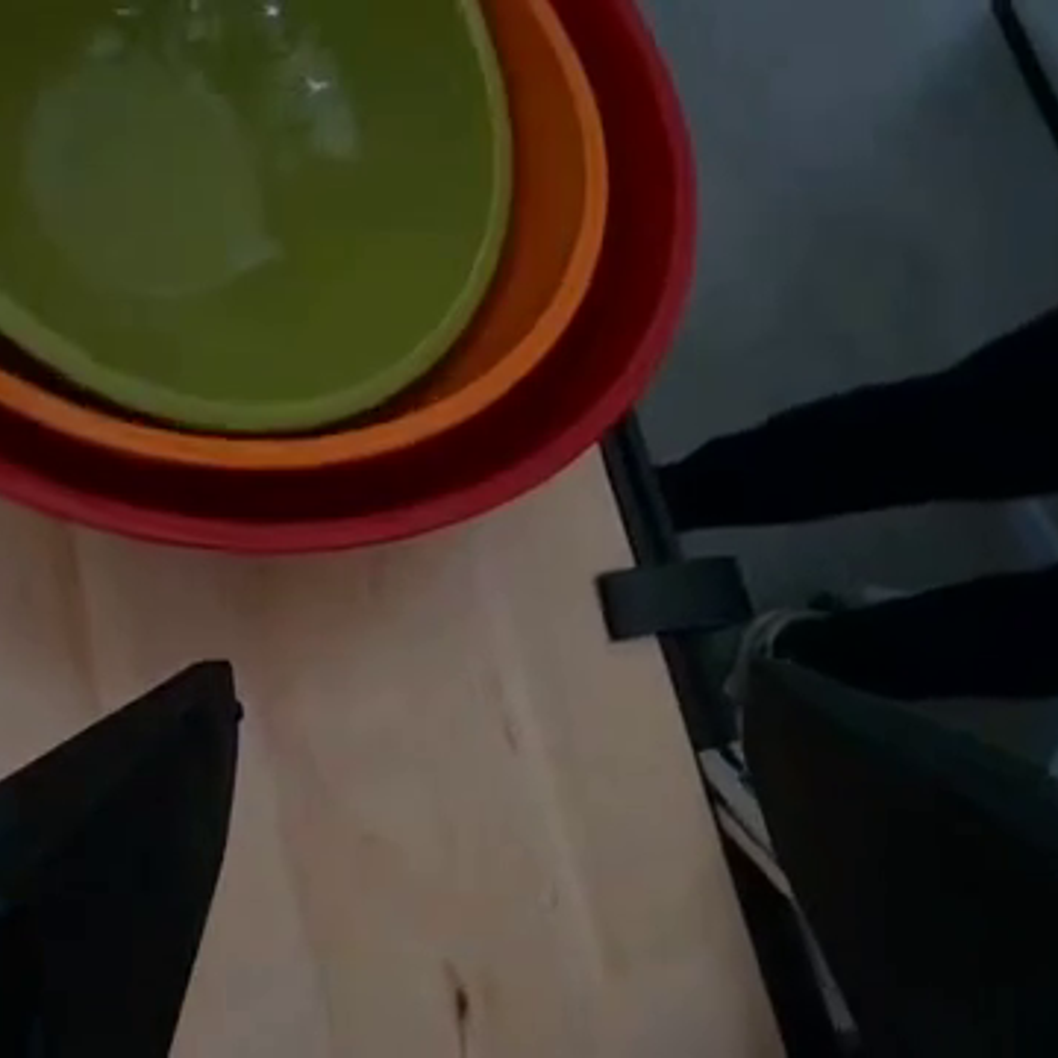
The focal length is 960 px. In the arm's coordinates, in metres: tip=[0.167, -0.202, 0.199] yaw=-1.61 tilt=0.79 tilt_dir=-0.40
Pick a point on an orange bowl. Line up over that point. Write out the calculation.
Orange bowl: pixel (562, 171)
Going straight down, the gripper lands at: (234, 835)
Error right in the image ~ 0.071 m
Error up in the image ~ 0.187 m
Image right, in the arm's axes = (cos(yaw), sin(yaw)) = (cos(-1.61), sin(-1.61)) = (-0.039, -0.999)
Image up, in the arm's axes = (-sin(yaw), cos(yaw)) = (0.999, -0.039)
Move = error right * image right + error up * image up = 0.071 * (-0.039, -0.999) + 0.187 * (0.999, -0.039) = (0.184, -0.078) m
Goal = tip + move = (0.167, -0.202) + (0.184, -0.078) = (0.351, -0.280) m
Distance to move = sqrt(0.184**2 + (-0.078)**2) = 0.200 m
Lined up to begin with (within 0.02 m)? 0.200 >= 0.02, so no
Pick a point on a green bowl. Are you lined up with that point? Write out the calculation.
Green bowl: pixel (195, 177)
Going straight down, the gripper lands at: (234, 835)
Error right in the image ~ -0.035 m
Error up in the image ~ 0.200 m
Image right, in the arm's axes = (cos(yaw), sin(yaw)) = (cos(-1.61), sin(-1.61)) = (-0.039, -0.999)
Image up, in the arm's axes = (-sin(yaw), cos(yaw)) = (0.999, -0.039)
Move = error right * image right + error up * image up = -0.035 * (-0.039, -0.999) + 0.200 * (0.999, -0.039) = (0.201, 0.027) m
Goal = tip + move = (0.167, -0.202) + (0.201, 0.027) = (0.368, -0.175) m
Distance to move = sqrt(0.201**2 + 0.027**2) = 0.203 m
Lined up (within 0.02 m)? 0.203 >= 0.02, so no
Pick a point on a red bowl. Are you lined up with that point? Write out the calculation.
Red bowl: pixel (377, 501)
Going straight down, the gripper lands at: (234, 835)
Error right in the image ~ 0.013 m
Error up in the image ~ 0.070 m
Image right, in the arm's axes = (cos(yaw), sin(yaw)) = (cos(-1.61), sin(-1.61)) = (-0.039, -0.999)
Image up, in the arm's axes = (-sin(yaw), cos(yaw)) = (0.999, -0.039)
Move = error right * image right + error up * image up = 0.013 * (-0.039, -0.999) + 0.070 * (0.999, -0.039) = (0.069, -0.016) m
Goal = tip + move = (0.167, -0.202) + (0.069, -0.016) = (0.236, -0.218) m
Distance to move = sqrt(0.069**2 + (-0.016)**2) = 0.071 m
Lined up (within 0.02 m)? 0.071 >= 0.02, so no
